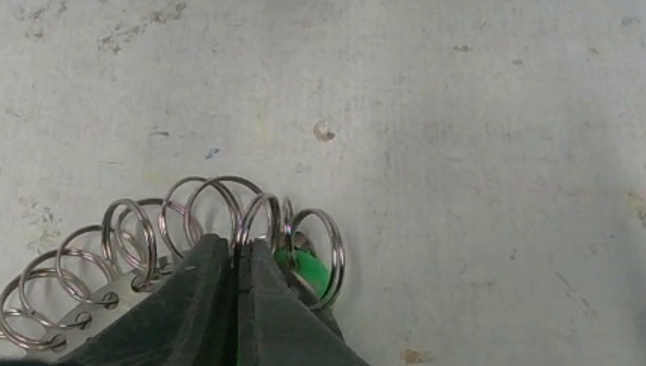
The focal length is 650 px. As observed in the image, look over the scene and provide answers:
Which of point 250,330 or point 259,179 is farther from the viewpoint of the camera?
point 259,179

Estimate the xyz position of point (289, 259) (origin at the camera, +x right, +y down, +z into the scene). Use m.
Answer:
(-0.009, 0.019, 0.164)

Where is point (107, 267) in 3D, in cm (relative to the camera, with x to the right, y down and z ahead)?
(-5.7, 2.2, 16.8)

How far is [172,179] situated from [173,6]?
0.059 meters

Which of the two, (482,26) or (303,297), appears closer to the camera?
(303,297)

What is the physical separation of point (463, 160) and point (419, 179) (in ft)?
0.041

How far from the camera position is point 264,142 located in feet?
0.585

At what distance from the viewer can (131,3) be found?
0.200 metres

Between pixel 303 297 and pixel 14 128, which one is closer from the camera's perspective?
pixel 303 297

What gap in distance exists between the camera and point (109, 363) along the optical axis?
0.245 ft

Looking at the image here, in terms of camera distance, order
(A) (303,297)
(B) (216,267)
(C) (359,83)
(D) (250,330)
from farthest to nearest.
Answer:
(C) (359,83) > (A) (303,297) > (B) (216,267) > (D) (250,330)

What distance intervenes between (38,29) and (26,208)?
0.061 metres

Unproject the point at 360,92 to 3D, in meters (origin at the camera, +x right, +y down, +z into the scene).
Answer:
(0.010, -0.025, 0.182)

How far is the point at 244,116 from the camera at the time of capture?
182 millimetres

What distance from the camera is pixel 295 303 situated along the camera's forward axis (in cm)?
10.2

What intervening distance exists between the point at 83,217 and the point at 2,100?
5.0 cm

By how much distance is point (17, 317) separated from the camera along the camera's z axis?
6.47 inches

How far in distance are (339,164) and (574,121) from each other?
0.202ft

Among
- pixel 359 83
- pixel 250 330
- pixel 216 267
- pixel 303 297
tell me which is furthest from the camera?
pixel 359 83

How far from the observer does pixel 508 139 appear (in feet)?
0.572

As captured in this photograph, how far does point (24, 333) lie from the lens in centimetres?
16.3

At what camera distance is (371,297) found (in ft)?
0.527

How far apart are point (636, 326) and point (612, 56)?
0.235ft
